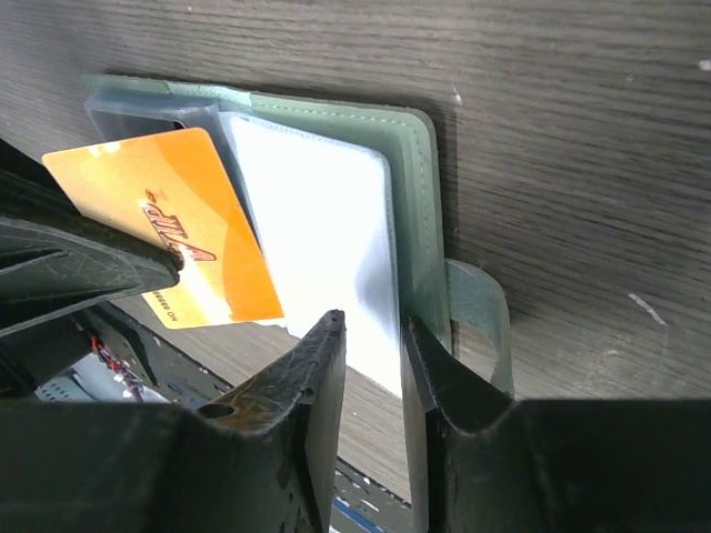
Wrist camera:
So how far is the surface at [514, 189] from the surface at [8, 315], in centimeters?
Approximately 18.2 centimeters.
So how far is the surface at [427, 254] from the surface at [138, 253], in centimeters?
Approximately 10.4 centimeters.
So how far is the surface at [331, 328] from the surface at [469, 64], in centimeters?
Approximately 7.2 centimeters.
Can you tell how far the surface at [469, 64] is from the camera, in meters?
Approximately 0.097 meters.
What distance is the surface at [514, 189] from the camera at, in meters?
0.106 meters from the camera.
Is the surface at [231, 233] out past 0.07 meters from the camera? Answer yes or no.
Yes.
